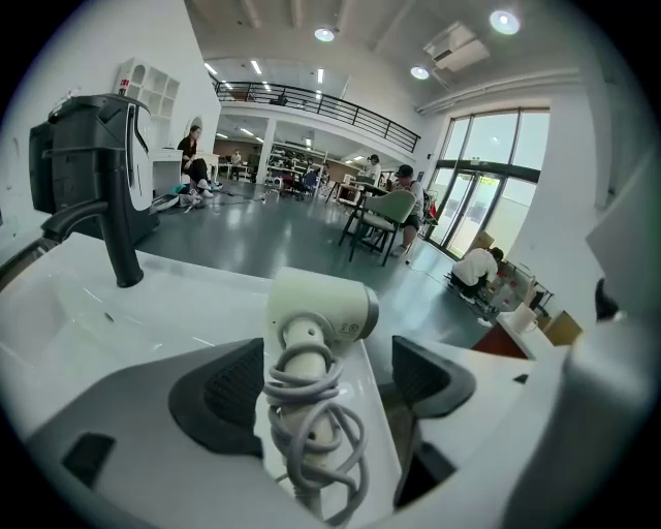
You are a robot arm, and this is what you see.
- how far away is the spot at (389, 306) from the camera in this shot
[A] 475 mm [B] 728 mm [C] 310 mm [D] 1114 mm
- D
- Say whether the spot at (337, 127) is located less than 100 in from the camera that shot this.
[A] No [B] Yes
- A
